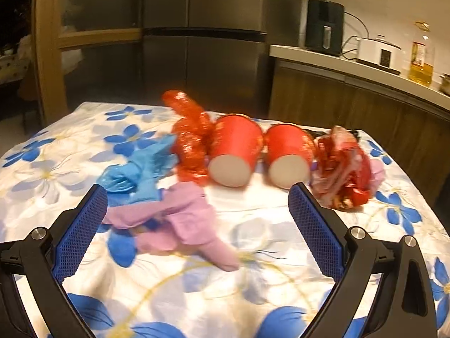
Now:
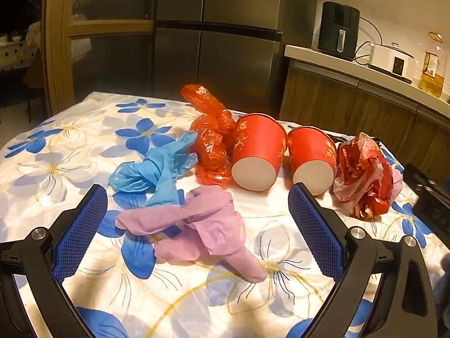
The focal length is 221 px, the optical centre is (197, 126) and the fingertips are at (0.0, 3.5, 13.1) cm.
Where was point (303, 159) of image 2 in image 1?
[278, 154]
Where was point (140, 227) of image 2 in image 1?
[123, 222]
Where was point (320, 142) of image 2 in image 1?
[296, 137]
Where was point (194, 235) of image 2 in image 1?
[170, 227]
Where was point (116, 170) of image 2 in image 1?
[103, 173]
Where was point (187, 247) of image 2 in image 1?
[165, 239]
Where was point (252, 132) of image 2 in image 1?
[227, 132]
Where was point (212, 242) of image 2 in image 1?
[185, 232]
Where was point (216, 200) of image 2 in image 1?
[189, 195]
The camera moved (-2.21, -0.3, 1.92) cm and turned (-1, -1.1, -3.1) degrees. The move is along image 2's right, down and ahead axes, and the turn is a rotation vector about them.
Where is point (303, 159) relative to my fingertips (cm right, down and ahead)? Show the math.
Same point in image 1: (278, 154)
Lens distortion: too large to triangulate
Estimated depth: about 23.1 cm
Right of the camera: about 12.2 cm
Down from the camera: about 3.7 cm
Offset = (right, down, depth) - fingertips = (12.2, 3.7, 23.1) - (0.0, 3.5, 13.1) = (12.2, 0.2, 10.0) cm
Between the fingers? no
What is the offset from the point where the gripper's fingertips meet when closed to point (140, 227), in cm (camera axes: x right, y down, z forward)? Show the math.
Same point in image 1: (123, 222)
Lens distortion: too large to triangulate
Estimated depth: about 16.5 cm
Right of the camera: about -4.8 cm
Down from the camera: about 8.3 cm
Offset = (right, down, depth) - fingertips = (-4.8, 8.3, 16.5) - (0.0, 3.5, 13.1) = (-4.8, 4.8, 3.4) cm
Between the fingers? no
